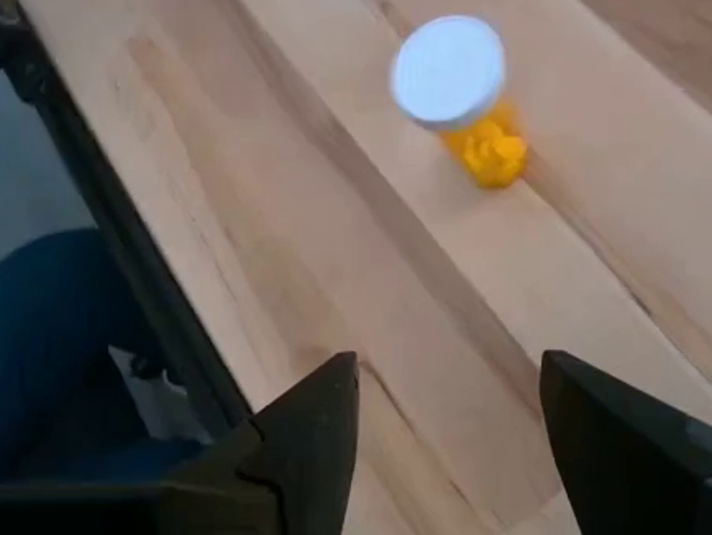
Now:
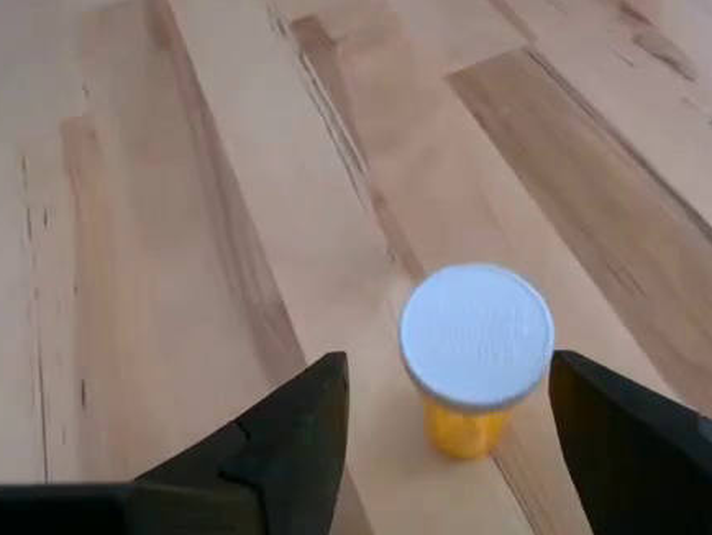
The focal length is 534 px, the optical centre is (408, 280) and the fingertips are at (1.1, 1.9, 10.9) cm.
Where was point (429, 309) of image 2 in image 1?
[415, 61]
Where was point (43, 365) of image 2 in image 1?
[199, 228]
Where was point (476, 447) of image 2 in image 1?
[506, 173]
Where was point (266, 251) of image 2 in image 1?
[311, 83]
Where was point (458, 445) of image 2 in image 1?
[493, 176]
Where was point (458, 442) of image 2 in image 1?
[492, 174]
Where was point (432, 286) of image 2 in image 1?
[413, 43]
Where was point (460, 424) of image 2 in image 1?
[486, 156]
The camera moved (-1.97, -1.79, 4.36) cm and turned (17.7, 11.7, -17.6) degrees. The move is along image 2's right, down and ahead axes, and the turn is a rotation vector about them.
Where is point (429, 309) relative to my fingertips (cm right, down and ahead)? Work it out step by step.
In image 1: (415, 61)
Lens distortion: small
Corrected for the turn = (415, 61) rotated by (-17.7, -11.7, 17.6) degrees = (347, 229)
Shift in x = 347 − 429 = -82 px
Pixels from centre = 347 − 408 = -61 px
Depth = (focal length × move right − pixels from centre × move ahead) / shift = (534 × (-1.97) − (-61) × 4.36) / (-82) = (-1051.98 − (-265.96)) / (-82) = -786.02 / (-82) = 9.6 cm
Right of the camera = (x − centre x) × depth / focal length = (429 − 408) × 9.6 / 534 = 0.4 cm
Down from the camera = (y − centre y) × depth / focal length = (309 − 280) × 9.6 / 534 = 0.5 cm
From the fingertips = (right, down, depth) − fingertips = (0.4, 0.5, 9.6) − (1.1, 1.9, 10.9) = (-0.7, -1.4, -1.3) cm
Between the fingers? maybe
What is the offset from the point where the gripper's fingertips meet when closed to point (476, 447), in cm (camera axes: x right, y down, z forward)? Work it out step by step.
In image 1: (506, 173)
Lens distortion: small
Corrected for the turn = (506, 173) rotated by (-17.7, -11.7, 17.6) degrees = (398, 355)
Shift in y = 355 − 447 = -92 px
Pixels from centre = 355 − 280 = 75 px
Depth = (focal length × move down − pixels from centre × move ahead) / shift = (534 × (-1.79) − 75 × 4.36) / (-92) = (-955.86 − 327) / (-92) = -1282.86 / (-92) = 13.9 cm
Right of the camera = (x − centre x) × depth / focal length = (476 − 408) × 13.9 / 534 = 1.8 cm
Down from the camera = (y − centre y) × depth / focal length = (447 − 280) × 13.9 / 534 = 4.3 cm
From the fingertips = (right, down, depth) − fingertips = (1.8, 4.3, 13.9) − (1.1, 1.9, 10.9) = (0.7, 2.4, 3.0) cm
Between the fingers? no
